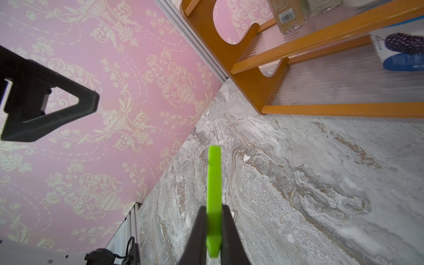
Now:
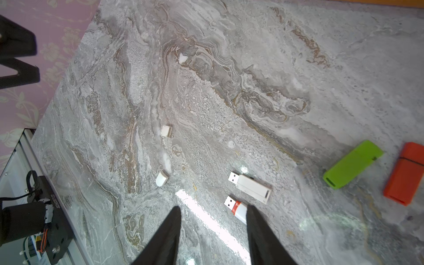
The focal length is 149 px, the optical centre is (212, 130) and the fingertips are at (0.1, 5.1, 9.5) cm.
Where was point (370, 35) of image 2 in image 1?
[418, 141]
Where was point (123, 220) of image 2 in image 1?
out of view
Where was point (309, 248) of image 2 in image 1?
out of view
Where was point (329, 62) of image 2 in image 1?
[380, 163]
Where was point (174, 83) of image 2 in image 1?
[239, 175]
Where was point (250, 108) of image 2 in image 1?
[305, 202]
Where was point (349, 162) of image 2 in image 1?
out of view
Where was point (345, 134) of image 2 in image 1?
out of view
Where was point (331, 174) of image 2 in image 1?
out of view
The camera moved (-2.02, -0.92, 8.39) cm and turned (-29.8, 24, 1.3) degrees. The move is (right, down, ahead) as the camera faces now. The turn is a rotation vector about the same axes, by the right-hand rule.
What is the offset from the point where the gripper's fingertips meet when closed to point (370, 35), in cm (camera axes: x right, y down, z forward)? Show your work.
In image 1: (418, 141)
Lens distortion: small
Corrected for the turn = (418, 141) rotated by (29.8, -24, -1.3) degrees = (307, 65)
Shift in x = 307 − 370 = -63 px
Pixels from centre = 307 − 212 = 95 px
Depth = (focal length × move right − pixels from centre × move ahead) / shift = (149 × (-2.02) − 95 × 8.39) / (-63) = (-300.98 − 797.05) / (-63) = -1098.03 / (-63) = 17.4 cm
Right of the camera ≈ 18.7 cm
Down from the camera ≈ -10.3 cm
From the fingertips = (right, down, depth) − fingertips = (18.7, -10.3, 17.4) − (0.1, 5.1, 9.5) = (18.6, -15.4, 7.9) cm
Would the fingertips close on that exact spot? no
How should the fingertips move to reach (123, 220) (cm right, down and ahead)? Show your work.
In image 1: out of view, so can't triangulate
Depth ≈ 26.4 cm
Right of the camera ≈ -15.7 cm
Down from the camera ≈ 15.0 cm
From the fingertips = (right, down, depth) − fingertips = (-15.7, 15.0, 26.4) − (0.1, 5.1, 9.5) = (-15.8, 9.9, 16.9) cm
Would the fingertips close on that exact spot? no
